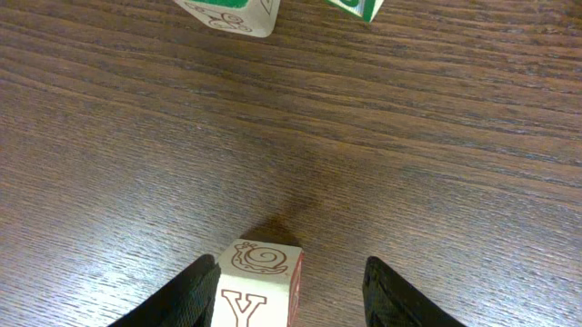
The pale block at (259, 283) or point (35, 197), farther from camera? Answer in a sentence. Point (35, 197) is the more distant one.
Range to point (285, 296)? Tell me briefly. Maybe 0.101 m.
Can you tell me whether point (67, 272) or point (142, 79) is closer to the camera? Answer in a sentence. Point (142, 79) is closer.
